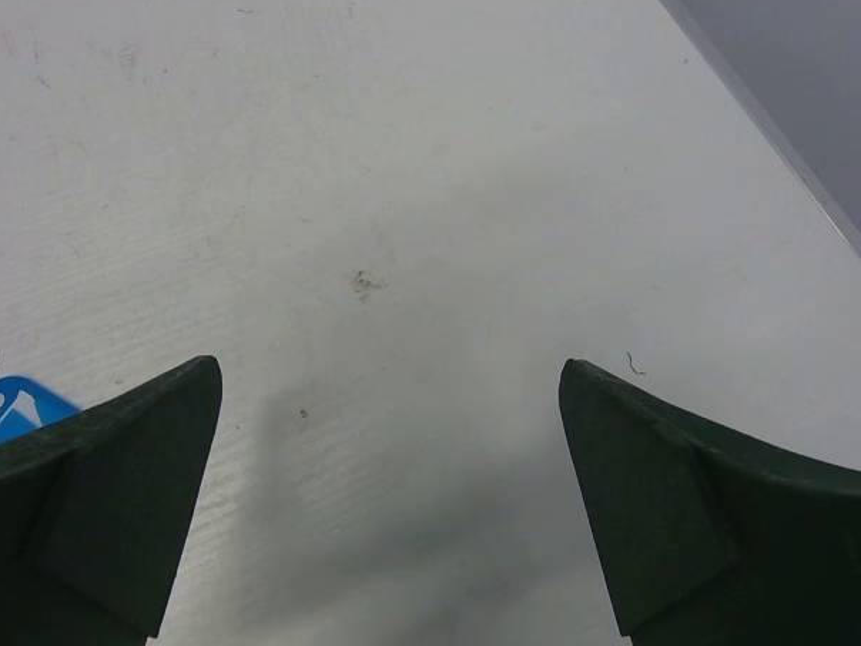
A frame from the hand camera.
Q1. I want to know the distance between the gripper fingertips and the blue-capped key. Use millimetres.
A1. 133

